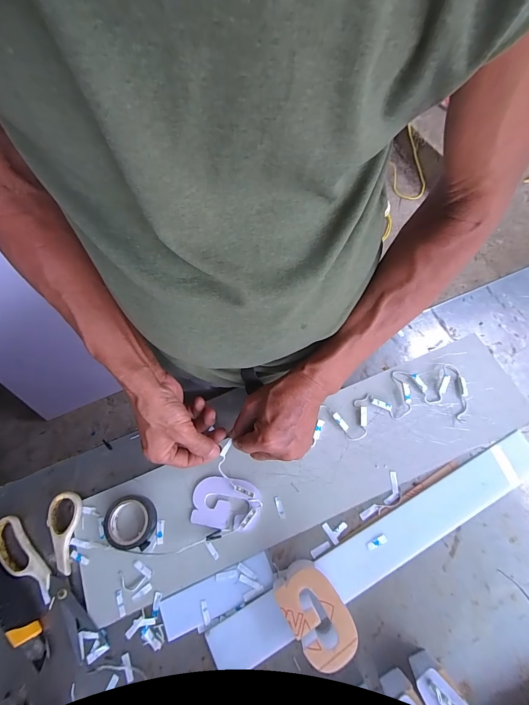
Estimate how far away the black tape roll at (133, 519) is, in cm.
39.7
